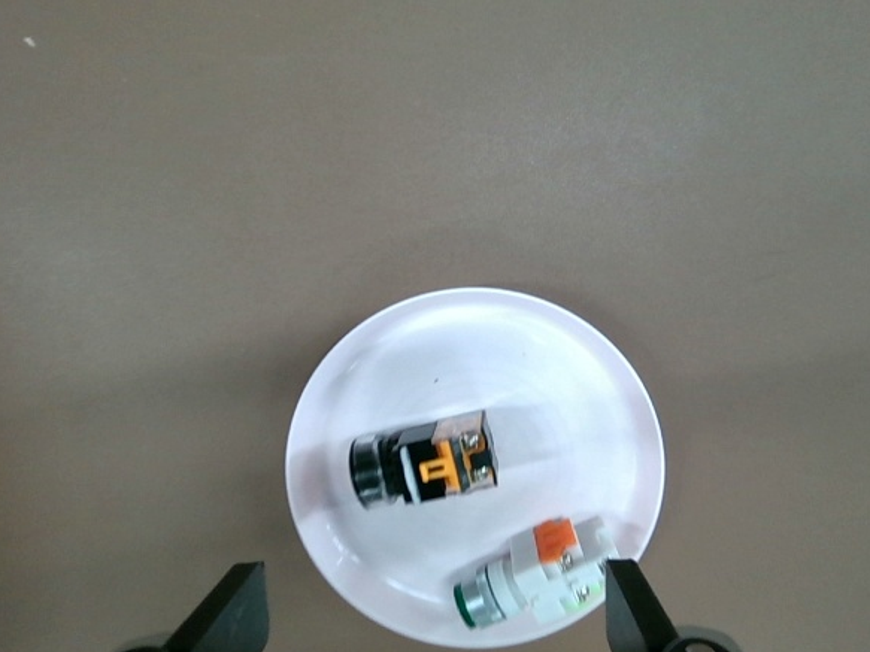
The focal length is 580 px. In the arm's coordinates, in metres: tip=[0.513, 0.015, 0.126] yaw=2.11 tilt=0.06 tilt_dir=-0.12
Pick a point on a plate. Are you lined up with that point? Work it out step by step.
Plate: pixel (578, 439)
Going straight down, the gripper lands at: (454, 458)
Offset right in the image ≈ 0.060 m
Offset up in the image ≈ -0.002 m
Image right, in the arm's axes = (cos(yaw), sin(yaw)) = (cos(2.11), sin(2.11)) = (-0.513, 0.858)
Image up, in the arm's axes = (-sin(yaw), cos(yaw)) = (-0.858, -0.513)
Move = offset right × image right + offset up × image up = 0.060 × (-0.513, 0.858) + (-0.002) × (-0.858, -0.513) = (-0.029, 0.053) m
New position = tip + move = (0.513, 0.015) + (-0.029, 0.053) = (0.484, 0.068) m
Distance to move = √((-0.029)² + 0.053²) = 0.060 m
Lined up (within 0.02 m)? 0.060 ≥ 0.02, so no
